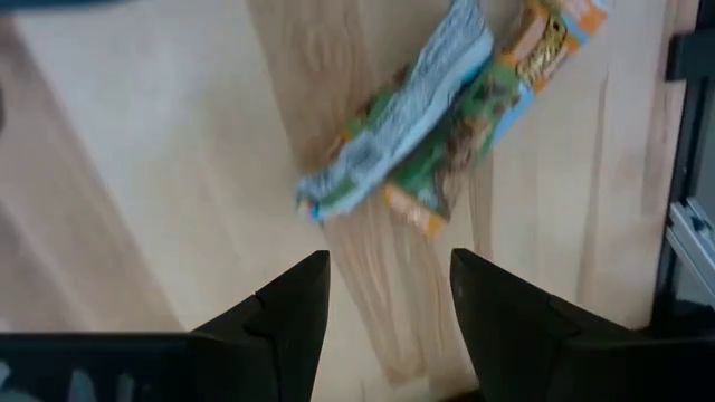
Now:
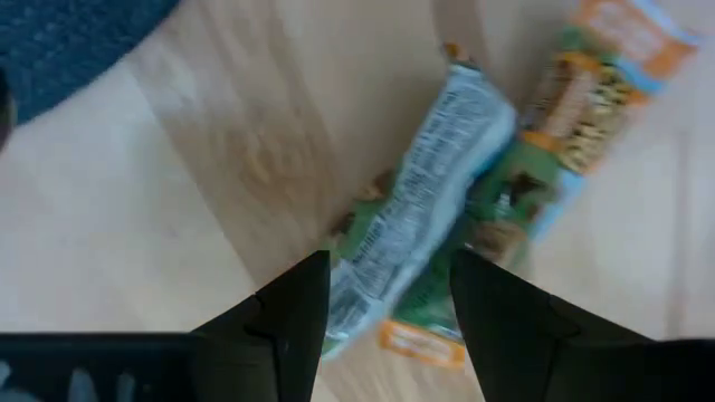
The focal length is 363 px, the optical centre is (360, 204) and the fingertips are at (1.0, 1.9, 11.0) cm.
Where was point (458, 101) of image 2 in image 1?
[457, 21]
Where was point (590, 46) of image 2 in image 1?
[546, 1]
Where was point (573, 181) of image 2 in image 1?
[528, 91]
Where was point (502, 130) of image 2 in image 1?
[484, 49]
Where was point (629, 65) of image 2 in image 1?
[568, 20]
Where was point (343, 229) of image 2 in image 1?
[366, 111]
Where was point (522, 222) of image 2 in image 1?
[491, 112]
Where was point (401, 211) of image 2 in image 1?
[408, 100]
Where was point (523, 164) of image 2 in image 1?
[496, 74]
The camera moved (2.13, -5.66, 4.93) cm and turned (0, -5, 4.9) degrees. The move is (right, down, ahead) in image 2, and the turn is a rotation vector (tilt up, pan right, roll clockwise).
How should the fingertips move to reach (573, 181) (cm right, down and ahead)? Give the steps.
Same point in image 1: (528, 91)
Lens distortion: small
With the camera's turn undone = (528, 91) rotated by (0, 5, -4.9) degrees = (557, 70)
Parallax in y = 70 - 181 = -111 px
Pixels from centre = 70 - 204 = -134 px
Depth = (focal length · move down - pixels from centre · move ahead) / parallax = (363 · (-5.66) - (-134) · 4.93) / (-111) = (-2054.58 - (-660.62)) / (-111) = -1393.96 / (-111) = 12.6 cm
Right of the camera = (x - centre x) · depth / focal length = (573 - 360) · 12.6 / 363 = 7.4 cm
Down from the camera = (y - centre y) · depth / focal length = (181 - 204) · 12.6 / 363 = -0.8 cm
Offset = (right, down, depth) - fingertips = (7.4, -0.8, 12.6) - (1.0, 1.9, 11.0) = (6.4, -2.7, 1.6) cm
Is that point where the fingertips would close? no
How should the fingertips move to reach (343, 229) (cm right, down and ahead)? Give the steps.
Same point in image 1: (366, 111)
Lens distortion: small
With the camera's turn undone = (366, 111) rotated by (0, 5, -4.9) degrees = (390, 109)
Parallax in y = 109 - 229 = -120 px
Pixels from centre = 109 - 204 = -95 px
Depth = (focal length · move down - pixels from centre · move ahead) / parallax = (363 · (-5.66) - (-95) · 4.93) / (-120) = (-2054.58 - (-468.35)) / (-120) = -1586.23 / (-120) = 13.2 cm
Right of the camera = (x - centre x) · depth / focal length = (343 - 360) · 13.2 / 363 = -0.6 cm
Down from the camera = (y - centre y) · depth / focal length = (229 - 204) · 13.2 / 363 = 0.9 cm
Offset = (right, down, depth) - fingertips = (-0.6, 0.9, 13.2) - (1.0, 1.9, 11.0) = (-1.6, -1.0, 2.2) cm
Is that point where the fingertips would close? no
